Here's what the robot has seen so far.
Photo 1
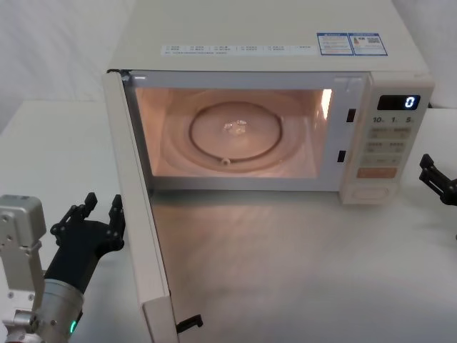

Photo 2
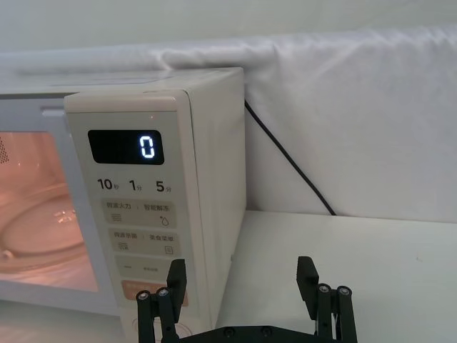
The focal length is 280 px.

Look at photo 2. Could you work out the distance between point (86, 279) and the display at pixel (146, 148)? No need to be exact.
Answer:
~6in
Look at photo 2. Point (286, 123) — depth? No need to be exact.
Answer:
~18in
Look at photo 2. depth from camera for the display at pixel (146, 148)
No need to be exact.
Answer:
~7in
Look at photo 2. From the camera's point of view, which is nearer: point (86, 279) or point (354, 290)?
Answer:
point (86, 279)
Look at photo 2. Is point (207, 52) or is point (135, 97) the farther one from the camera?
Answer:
point (207, 52)
